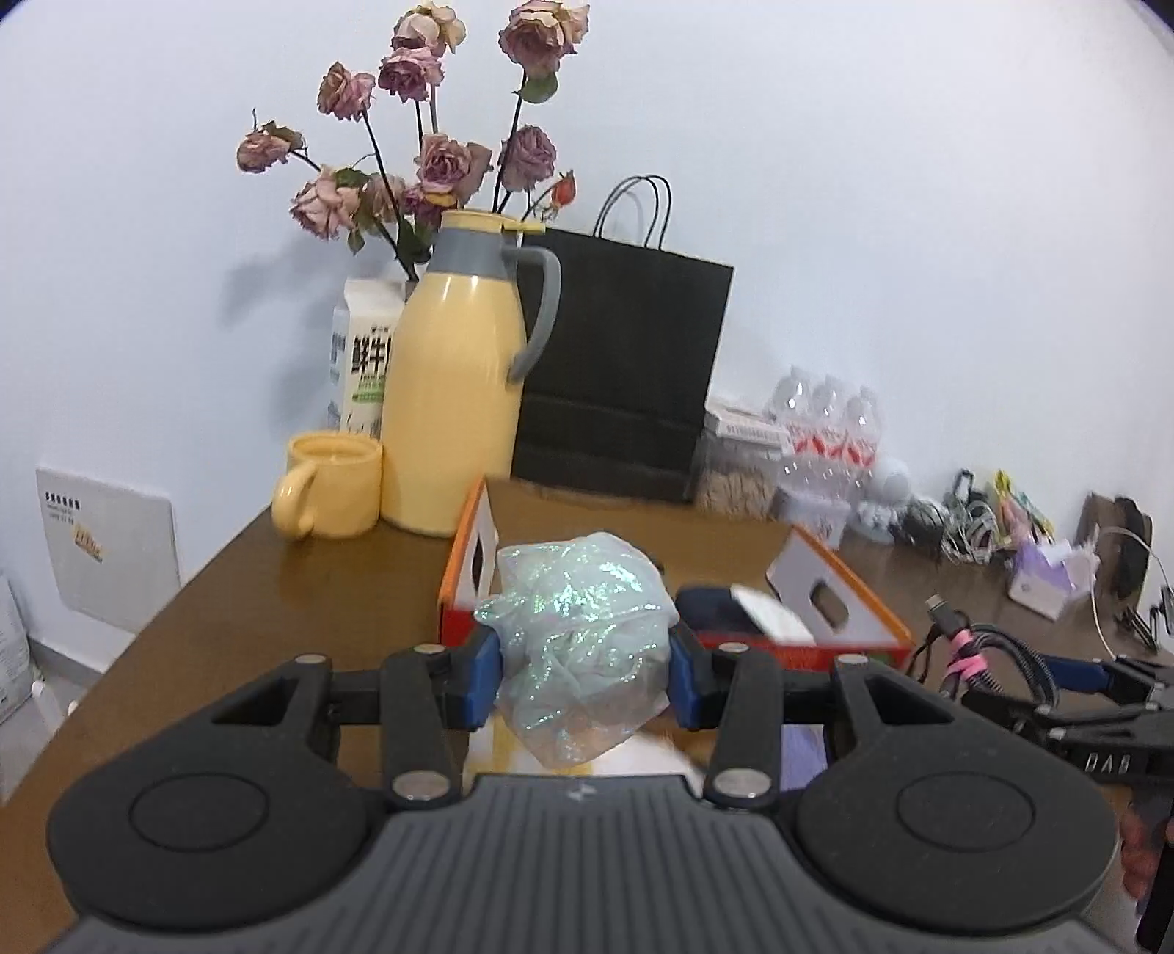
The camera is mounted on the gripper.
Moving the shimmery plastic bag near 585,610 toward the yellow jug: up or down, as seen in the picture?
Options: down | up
up
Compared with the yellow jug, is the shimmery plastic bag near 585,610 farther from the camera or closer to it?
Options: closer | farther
closer
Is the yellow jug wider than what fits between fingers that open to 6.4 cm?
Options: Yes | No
Yes
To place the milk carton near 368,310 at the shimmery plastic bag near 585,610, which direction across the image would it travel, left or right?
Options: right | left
right
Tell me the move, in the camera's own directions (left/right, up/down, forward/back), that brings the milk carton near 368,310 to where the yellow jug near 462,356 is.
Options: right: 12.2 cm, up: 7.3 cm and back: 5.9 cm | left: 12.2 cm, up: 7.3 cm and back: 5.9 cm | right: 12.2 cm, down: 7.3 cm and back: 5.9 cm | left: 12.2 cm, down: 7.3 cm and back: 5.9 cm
right: 12.2 cm, down: 7.3 cm and back: 5.9 cm
